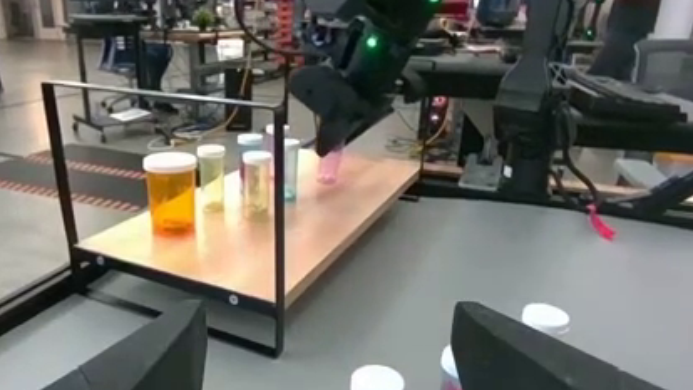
point x=439, y=94 vs point x=19, y=49, which is further away point x=19, y=49
Estimate the real-world distance between point x=15, y=25 and point x=273, y=332. (in centimeters) Roughly is fine. Just the number. 478
Would you say point x=15, y=25 or point x=256, y=332 is farther from the camera? point x=15, y=25
Estimate, in the real 3D scene, the distance from point x=25, y=81 to point x=439, y=94. (in centimeters) Roughly is fine. Just the number. 384
depth from camera for point x=245, y=357
(in centimeters) Roughly is fine. Just the number. 39
What distance is point x=273, y=332 from the camera at, in centimeters? Roughly is fine. Just the number. 42
camera to point x=25, y=81 distance pls
(in centimeters) Roughly is fine. Just the number. 381
